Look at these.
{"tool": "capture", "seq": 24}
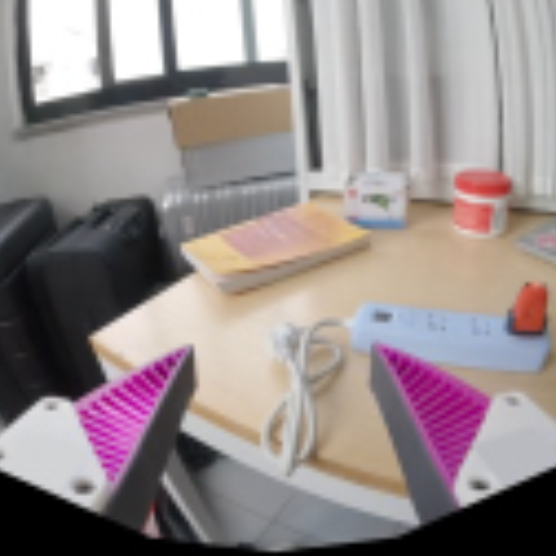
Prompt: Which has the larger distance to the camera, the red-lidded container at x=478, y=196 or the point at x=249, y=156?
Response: The point at x=249, y=156.

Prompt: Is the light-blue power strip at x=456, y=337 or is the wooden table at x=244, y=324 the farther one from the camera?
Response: The wooden table.

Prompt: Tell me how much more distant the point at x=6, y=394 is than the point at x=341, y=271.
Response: 0.312 m.

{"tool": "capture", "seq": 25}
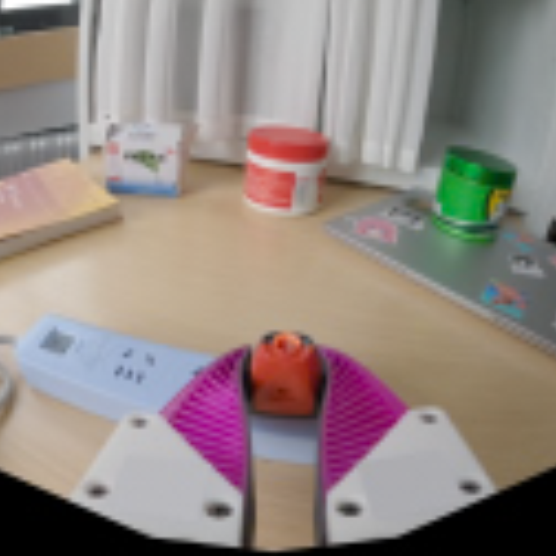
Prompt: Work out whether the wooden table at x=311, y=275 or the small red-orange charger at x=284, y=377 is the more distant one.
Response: The wooden table.

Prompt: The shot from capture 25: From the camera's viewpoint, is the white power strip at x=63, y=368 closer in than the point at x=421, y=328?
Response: Yes.

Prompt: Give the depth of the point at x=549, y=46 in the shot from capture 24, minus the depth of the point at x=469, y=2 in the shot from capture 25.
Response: -0.375 m.

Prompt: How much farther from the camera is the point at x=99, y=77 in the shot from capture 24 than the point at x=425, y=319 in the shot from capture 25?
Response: 0.829 m.

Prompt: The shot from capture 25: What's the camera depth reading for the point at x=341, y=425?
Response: 0.104 m.

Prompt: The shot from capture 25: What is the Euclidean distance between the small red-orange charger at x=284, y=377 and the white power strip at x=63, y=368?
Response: 0.133 m.

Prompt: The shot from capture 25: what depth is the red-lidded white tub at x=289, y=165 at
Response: 0.408 m.

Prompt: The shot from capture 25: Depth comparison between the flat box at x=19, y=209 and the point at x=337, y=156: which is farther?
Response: The point at x=337, y=156.

